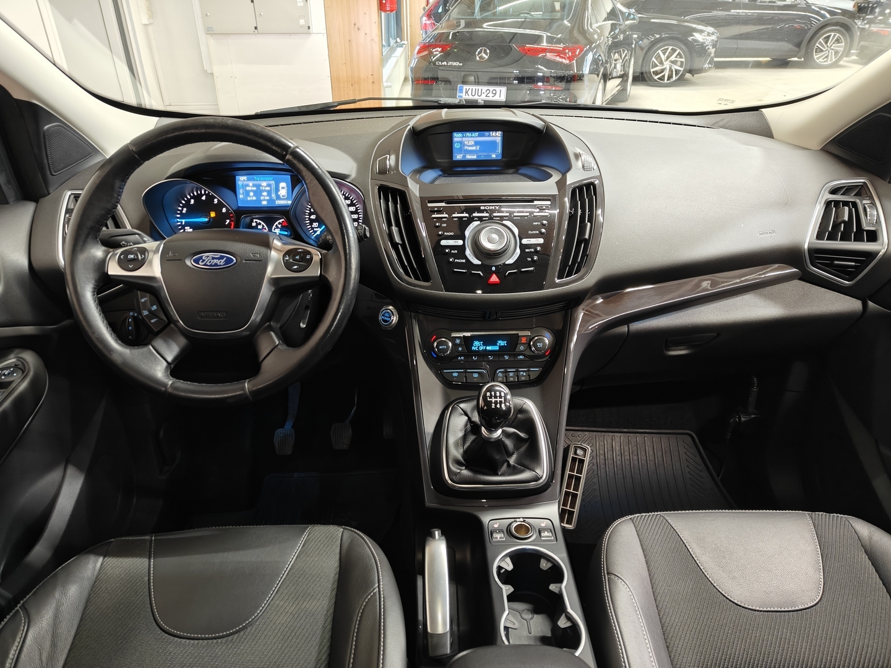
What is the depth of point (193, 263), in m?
0.784
